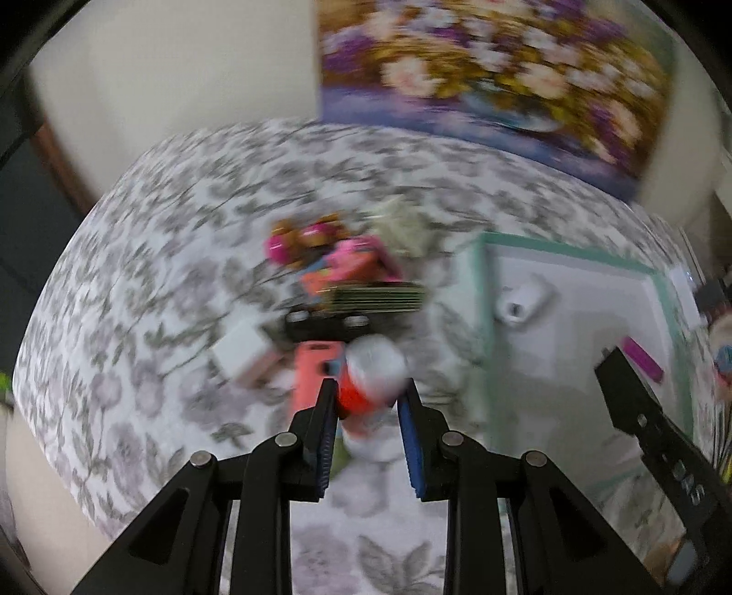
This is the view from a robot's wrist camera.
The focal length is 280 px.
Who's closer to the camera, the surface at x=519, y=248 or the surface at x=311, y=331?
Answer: surface at x=311, y=331
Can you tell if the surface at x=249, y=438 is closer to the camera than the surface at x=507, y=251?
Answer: yes
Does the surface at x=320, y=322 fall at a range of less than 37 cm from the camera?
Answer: yes
